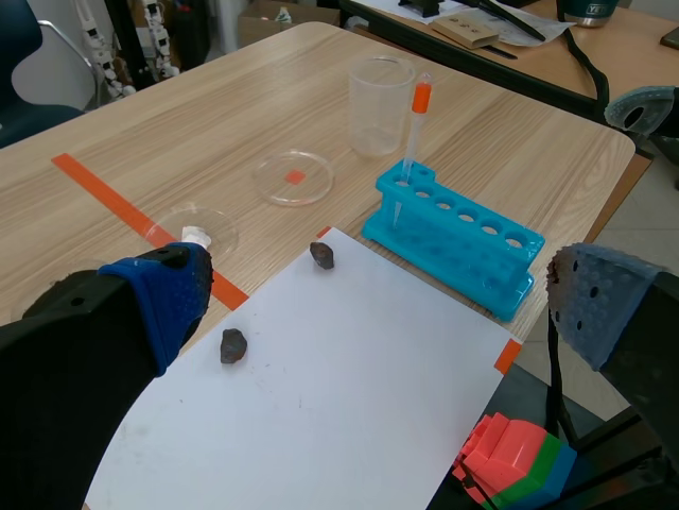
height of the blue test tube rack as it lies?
approx. 2.9 inches
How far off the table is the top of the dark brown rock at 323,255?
approx. 0.8 inches
